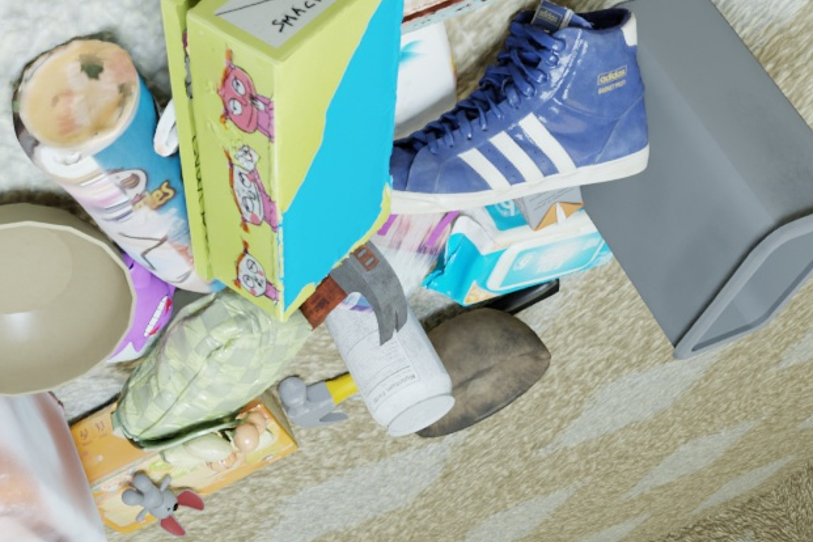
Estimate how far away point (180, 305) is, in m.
0.963
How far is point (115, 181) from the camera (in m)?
0.724
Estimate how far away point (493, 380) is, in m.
1.210
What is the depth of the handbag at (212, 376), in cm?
94.8
